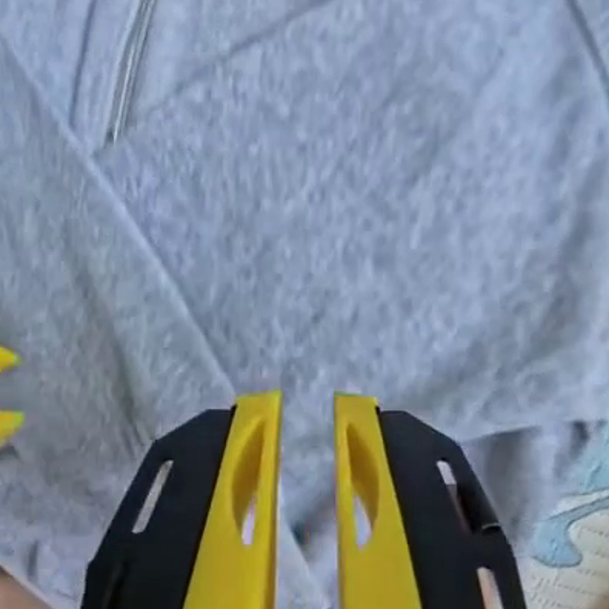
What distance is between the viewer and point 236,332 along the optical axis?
0.277 meters

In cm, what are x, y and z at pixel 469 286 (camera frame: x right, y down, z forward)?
(9.1, -1.2, 23.2)

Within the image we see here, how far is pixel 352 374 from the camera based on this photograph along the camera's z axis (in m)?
0.252

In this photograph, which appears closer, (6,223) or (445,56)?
(445,56)

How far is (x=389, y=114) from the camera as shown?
0.240 m

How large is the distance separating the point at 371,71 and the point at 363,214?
3.45 inches

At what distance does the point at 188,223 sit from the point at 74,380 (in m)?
0.166

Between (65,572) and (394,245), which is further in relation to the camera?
(65,572)

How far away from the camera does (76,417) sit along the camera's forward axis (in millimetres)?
331

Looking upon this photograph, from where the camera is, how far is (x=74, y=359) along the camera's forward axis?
32.5 centimetres

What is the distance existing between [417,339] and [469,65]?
0.545 feet

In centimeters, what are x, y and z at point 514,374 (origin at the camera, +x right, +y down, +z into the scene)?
(11.5, 3.4, 21.9)

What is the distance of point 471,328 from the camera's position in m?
0.232

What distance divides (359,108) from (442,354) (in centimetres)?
15.0

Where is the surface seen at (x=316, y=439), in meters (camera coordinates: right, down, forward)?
(0.007, 0.082, 0.259)

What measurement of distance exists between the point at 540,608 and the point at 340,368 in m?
0.232

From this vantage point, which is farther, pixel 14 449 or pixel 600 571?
pixel 14 449

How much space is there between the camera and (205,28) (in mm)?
280

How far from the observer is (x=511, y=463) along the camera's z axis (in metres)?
0.231

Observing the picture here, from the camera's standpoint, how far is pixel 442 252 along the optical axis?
0.773 feet

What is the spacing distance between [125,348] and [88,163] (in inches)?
5.77
